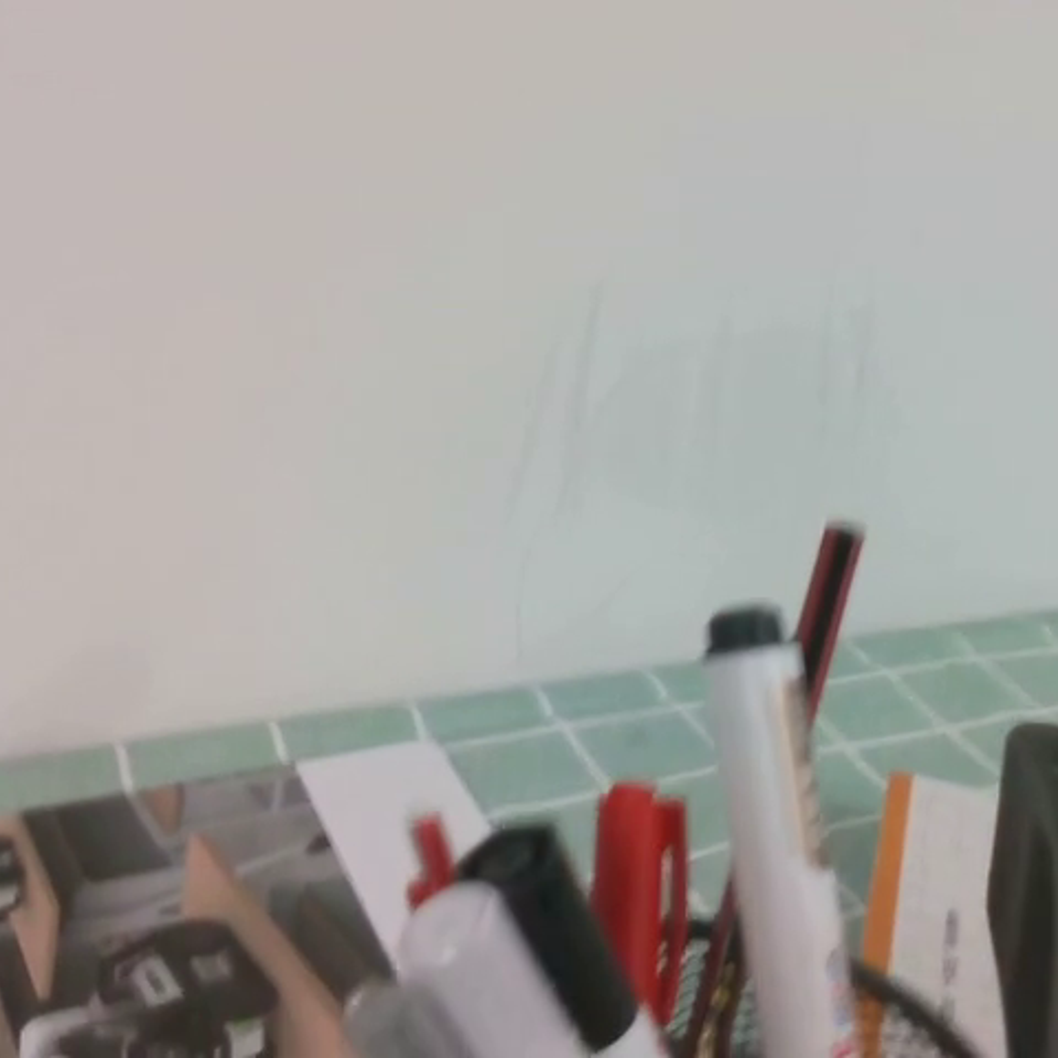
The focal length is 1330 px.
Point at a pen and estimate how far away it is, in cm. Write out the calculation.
Position in the image: (794, 937)
Edge pixels: (733, 841), (822, 828)
Size in pixels = √((822 − 733)² + (841 − 828)²) = 90 px
Actual size ≈ 1.4 cm
Depth = focal length × actual size / size in pixels = 1330 × 1.4 / 90 = 20.7 cm
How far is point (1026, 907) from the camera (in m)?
0.106
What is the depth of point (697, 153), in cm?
43.4
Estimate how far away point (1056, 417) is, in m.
0.565
